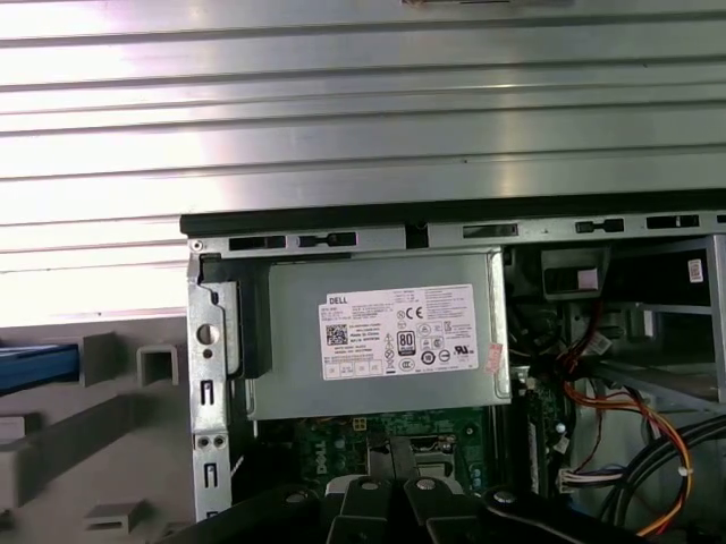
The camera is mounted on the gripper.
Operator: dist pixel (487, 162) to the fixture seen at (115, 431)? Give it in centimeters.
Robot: 37.2 cm
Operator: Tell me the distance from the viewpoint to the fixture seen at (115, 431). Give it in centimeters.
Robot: 34.1 cm
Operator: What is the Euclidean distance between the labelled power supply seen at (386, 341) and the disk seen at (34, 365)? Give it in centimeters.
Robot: 23.6 cm
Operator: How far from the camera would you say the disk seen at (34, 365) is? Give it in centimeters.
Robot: 28.9 cm
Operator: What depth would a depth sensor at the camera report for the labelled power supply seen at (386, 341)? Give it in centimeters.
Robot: 22.2 cm
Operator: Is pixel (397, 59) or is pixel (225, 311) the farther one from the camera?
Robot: Pixel (397, 59)
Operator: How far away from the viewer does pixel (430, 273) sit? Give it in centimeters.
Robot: 22.3 cm
